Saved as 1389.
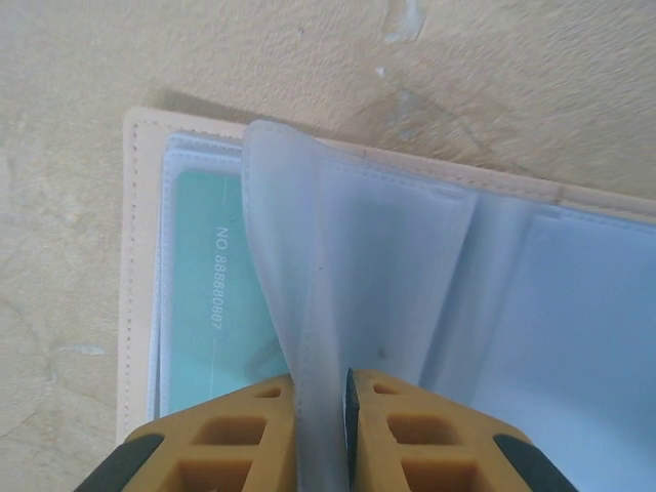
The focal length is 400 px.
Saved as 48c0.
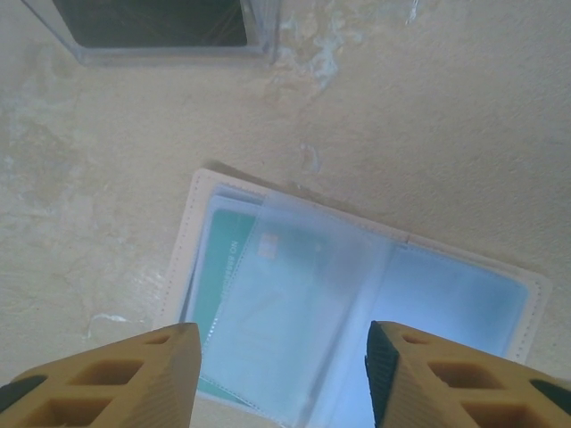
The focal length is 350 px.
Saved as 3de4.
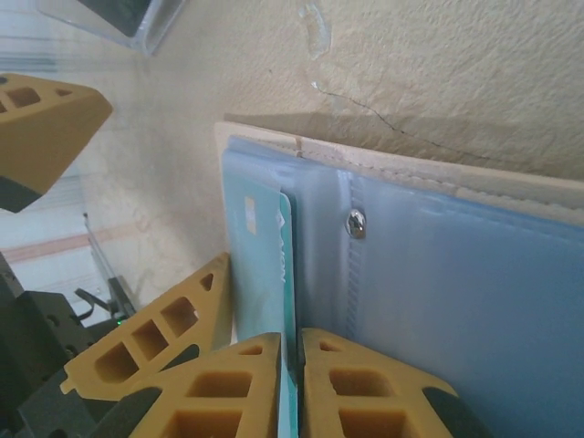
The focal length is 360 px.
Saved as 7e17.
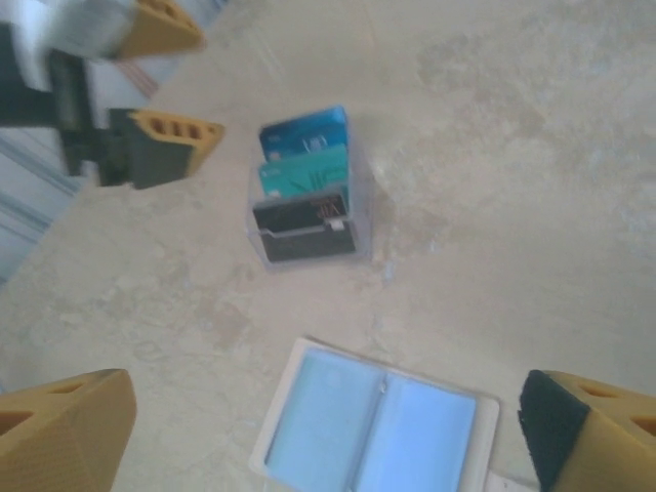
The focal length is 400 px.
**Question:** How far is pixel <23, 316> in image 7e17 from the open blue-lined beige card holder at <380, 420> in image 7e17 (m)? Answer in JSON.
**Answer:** {"answer_m": 0.502}

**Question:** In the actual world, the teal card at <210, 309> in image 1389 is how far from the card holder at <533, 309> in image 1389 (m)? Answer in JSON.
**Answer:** {"answer_m": 0.076}

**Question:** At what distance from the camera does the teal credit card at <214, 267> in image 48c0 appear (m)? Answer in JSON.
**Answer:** {"answer_m": 0.166}

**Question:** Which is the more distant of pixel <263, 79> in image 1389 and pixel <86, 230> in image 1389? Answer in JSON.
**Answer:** {"answer": "pixel <86, 230> in image 1389"}

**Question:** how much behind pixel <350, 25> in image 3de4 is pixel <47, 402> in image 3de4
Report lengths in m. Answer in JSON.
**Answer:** {"answer_m": 0.024}

